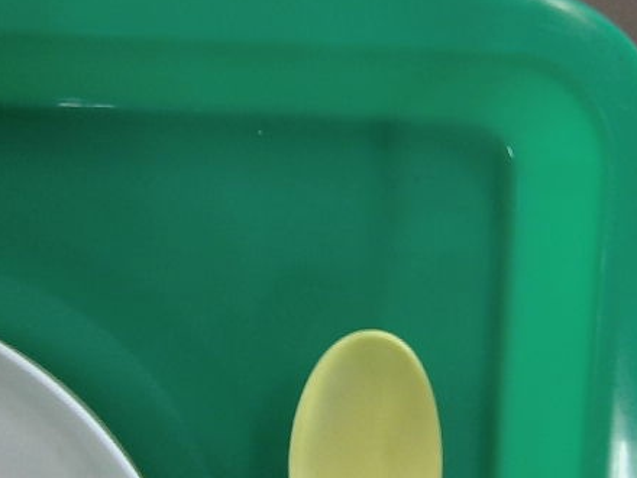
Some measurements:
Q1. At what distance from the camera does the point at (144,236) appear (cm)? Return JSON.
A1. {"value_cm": 16.2}

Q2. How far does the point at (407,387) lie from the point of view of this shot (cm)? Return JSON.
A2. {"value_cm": 14.9}

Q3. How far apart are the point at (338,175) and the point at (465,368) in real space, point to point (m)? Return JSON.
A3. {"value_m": 0.056}

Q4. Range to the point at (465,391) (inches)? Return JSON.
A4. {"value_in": 6.5}

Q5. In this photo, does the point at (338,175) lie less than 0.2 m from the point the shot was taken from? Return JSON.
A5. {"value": true}

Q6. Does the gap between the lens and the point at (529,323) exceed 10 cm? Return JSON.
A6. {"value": true}

